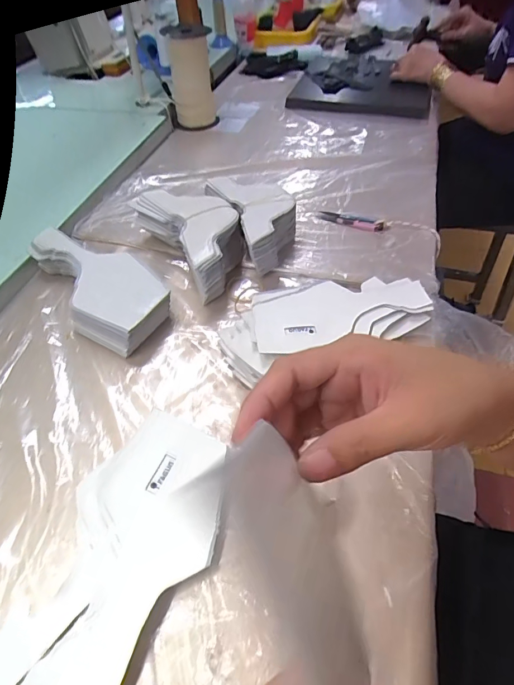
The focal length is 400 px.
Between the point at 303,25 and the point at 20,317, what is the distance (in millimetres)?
1115

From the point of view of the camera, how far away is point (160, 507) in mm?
344

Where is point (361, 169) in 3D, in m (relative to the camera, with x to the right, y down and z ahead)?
(0.184, -0.305, 0.714)

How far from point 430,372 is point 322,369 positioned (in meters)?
0.051

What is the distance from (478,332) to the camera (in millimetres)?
509

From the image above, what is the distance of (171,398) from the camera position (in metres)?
0.423

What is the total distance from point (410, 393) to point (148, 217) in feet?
1.513

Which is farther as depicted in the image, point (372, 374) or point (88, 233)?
point (88, 233)

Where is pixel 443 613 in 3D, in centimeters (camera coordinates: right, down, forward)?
(17.9, 26.1, 39.0)

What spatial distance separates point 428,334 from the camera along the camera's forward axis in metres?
0.477

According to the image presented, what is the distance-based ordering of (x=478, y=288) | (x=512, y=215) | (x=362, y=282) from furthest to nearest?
1. (x=478, y=288)
2. (x=512, y=215)
3. (x=362, y=282)

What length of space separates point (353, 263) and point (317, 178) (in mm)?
242

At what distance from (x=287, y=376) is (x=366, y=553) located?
8.74 inches

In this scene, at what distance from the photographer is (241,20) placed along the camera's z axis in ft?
3.378

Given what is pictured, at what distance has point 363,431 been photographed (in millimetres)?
183

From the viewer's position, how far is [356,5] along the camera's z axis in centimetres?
120.7

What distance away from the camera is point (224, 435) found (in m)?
0.399

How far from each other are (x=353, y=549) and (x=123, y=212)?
0.559m

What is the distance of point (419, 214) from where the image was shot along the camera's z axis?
620 mm

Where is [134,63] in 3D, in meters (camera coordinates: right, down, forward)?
(-0.246, -0.561, 0.816)

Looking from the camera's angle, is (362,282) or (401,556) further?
(362,282)

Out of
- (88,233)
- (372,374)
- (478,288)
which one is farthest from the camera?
(478,288)
